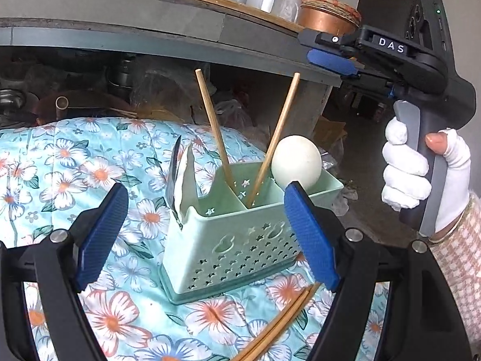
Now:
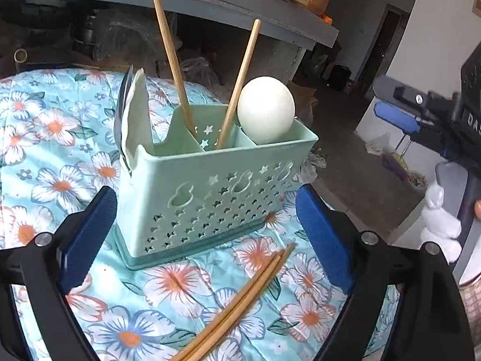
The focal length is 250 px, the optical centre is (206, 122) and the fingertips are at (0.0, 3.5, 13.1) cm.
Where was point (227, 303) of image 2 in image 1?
[259, 333]
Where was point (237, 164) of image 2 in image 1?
[272, 216]
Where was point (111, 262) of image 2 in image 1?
[156, 297]
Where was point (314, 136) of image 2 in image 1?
[340, 185]
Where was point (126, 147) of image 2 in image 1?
[180, 209]
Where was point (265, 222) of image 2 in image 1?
[296, 261]
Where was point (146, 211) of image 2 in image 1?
[193, 258]
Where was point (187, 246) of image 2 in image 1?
[225, 284]
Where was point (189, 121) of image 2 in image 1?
[229, 177]
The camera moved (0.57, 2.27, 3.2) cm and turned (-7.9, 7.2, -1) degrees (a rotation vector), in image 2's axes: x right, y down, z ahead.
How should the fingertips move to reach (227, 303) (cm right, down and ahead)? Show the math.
Same point in image 1: (259, 333)
Lens distortion: too large to triangulate
Estimated depth ~ 19.8 cm
Right of the camera ~ 2.0 cm
Down from the camera ~ 17.8 cm
From the fingertips = (right, down, depth) - fingertips = (2.0, 17.8, 19.8) - (0.0, 3.5, 13.1) = (2.0, 14.3, 6.7) cm
Between the fingers? no
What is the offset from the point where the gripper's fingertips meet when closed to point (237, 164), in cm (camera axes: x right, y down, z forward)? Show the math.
Same point in image 1: (272, 216)
Lens distortion: too large to triangulate
Estimated depth ~ 18.6 cm
Right of the camera = (x - centre x) * depth / focal length = (237 - 206) * 18.6 / 250 = 2.3 cm
Down from the camera = (y - centre y) * depth / focal length = (164 - 122) * 18.6 / 250 = 3.1 cm
From the fingertips = (right, down, depth) - fingertips = (2.3, 3.1, 18.6) - (0.0, 3.5, 13.1) = (2.3, -0.4, 5.5) cm
Between the fingers? no
